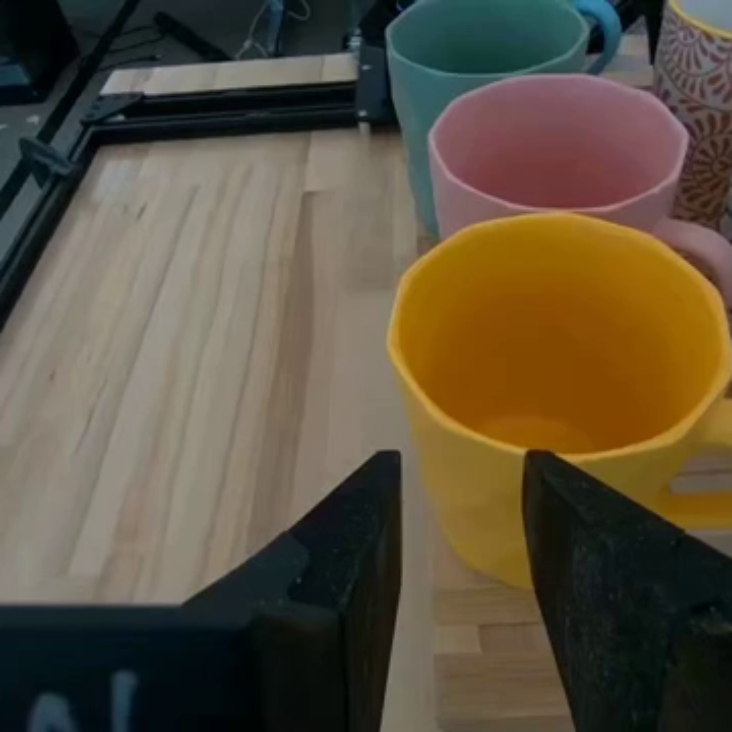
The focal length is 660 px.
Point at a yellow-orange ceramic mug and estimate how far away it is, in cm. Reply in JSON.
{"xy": [560, 336], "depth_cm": 22.2}
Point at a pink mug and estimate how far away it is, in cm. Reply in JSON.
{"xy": [552, 141], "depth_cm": 26.0}
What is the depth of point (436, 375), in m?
0.21
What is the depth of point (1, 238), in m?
2.48
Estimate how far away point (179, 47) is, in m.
3.48
